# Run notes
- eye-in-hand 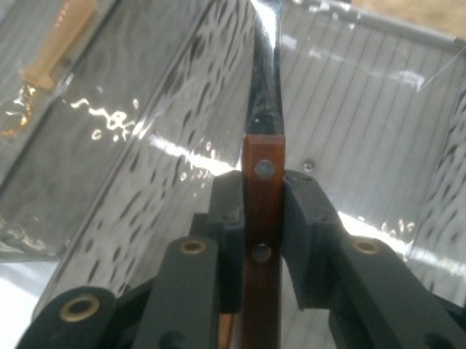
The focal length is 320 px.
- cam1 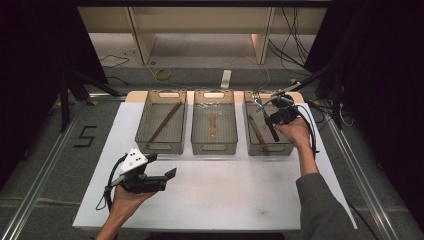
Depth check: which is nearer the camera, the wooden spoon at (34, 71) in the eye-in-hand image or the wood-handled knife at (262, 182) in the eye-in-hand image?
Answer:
Should be the wood-handled knife.
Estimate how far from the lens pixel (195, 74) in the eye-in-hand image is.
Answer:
Estimated at 16.8 centimetres.
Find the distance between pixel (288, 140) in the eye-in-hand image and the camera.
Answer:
Estimated at 21.2 centimetres.
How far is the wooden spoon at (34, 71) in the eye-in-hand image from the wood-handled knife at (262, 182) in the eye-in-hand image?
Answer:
About 22.2 centimetres, straight-line.
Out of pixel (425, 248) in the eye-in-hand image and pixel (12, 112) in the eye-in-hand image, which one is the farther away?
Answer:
It would be pixel (12, 112) in the eye-in-hand image.
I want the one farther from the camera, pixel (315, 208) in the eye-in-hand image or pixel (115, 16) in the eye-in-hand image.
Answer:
Pixel (115, 16) in the eye-in-hand image sits farther back.
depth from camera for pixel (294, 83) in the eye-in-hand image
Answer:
Its depth is about 22.3 centimetres.
